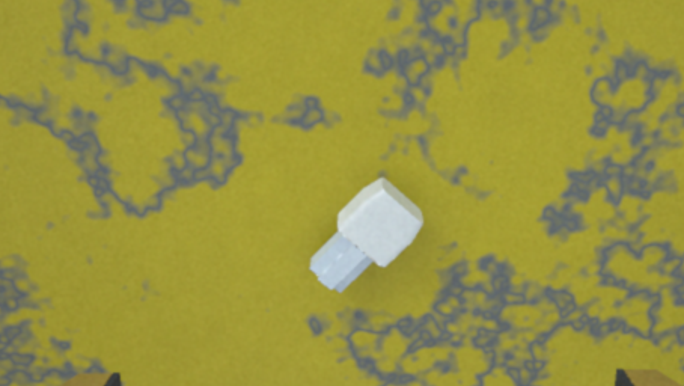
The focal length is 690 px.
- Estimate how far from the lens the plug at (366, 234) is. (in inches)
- Around 7.4 in
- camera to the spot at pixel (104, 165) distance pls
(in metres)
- Around 0.197 m
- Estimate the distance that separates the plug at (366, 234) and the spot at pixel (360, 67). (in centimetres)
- Around 4.5 cm
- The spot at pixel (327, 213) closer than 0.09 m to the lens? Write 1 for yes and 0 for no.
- 0
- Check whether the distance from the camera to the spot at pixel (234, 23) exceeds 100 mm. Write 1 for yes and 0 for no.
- 1
